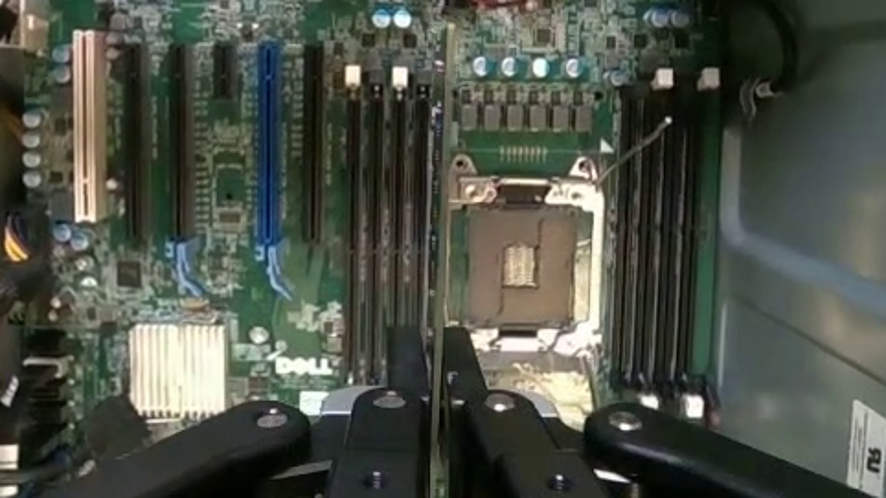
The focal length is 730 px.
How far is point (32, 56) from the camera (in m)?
0.33
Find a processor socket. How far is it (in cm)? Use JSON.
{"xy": [521, 267], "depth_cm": 33.5}
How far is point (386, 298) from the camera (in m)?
0.34
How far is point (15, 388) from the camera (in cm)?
32.2
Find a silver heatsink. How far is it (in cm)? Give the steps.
Position in the image: (181, 366)
Endpoints: (178, 320), (178, 419)
Apparent size = 419 − 320 = 99 px
Actual size ≈ 4.7 cm
Distance from the camera = focal length × actual size / apparent size = 730 × 4.7 / 99 = 34.7 cm
